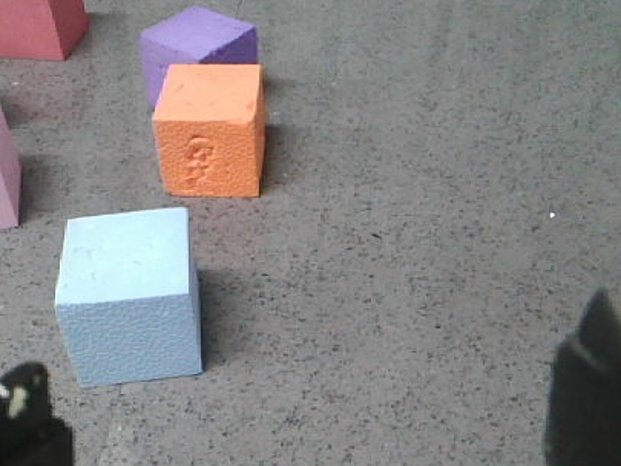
Q: Compared with the spot at (16, 250), is the spot at (120, 31) closer to the camera?
A. Yes B. No
A: B
Q: Compared with the spot at (101, 285), is the spot at (554, 147) closer to the camera?
A. No B. Yes
A: A
Q: Compared with the spot at (307, 17), is the spot at (359, 246) closer to the camera?
A. No B. Yes
A: B
Q: What distance separates the spot at (180, 293) from the camera?
A. 13 inches B. 5 inches C. 8 inches
A: A
Q: Calculate the distance from the spot at (120, 31) to the spot at (180, 293).
A. 3 inches B. 32 inches C. 15 inches D. 7 inches
A: C
Q: Work out how far the spot at (554, 147) is from the spot at (307, 17).
A. 18 inches B. 3 inches C. 10 inches D. 6 inches
A: C
